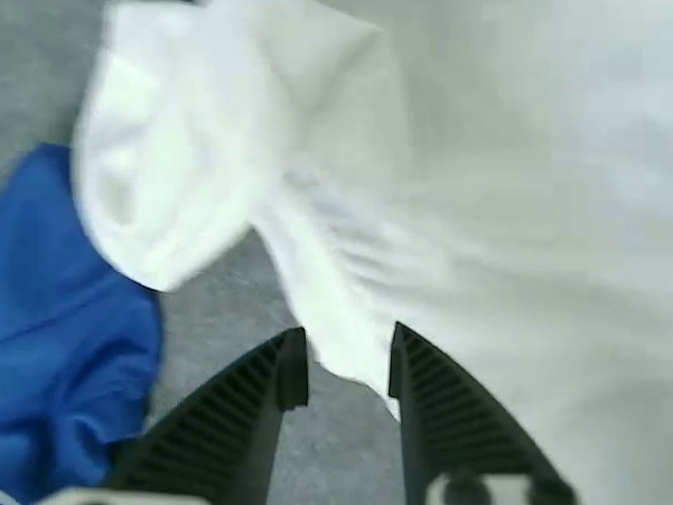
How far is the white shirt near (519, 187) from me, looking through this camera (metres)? I'd say 0.192 m.
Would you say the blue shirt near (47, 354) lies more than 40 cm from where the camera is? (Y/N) N
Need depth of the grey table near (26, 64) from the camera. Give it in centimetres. Its depth is about 20.9 cm.
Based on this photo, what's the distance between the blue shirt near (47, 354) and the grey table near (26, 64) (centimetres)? Around 11.9 cm, point to point.
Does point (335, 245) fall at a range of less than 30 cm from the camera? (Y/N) Y
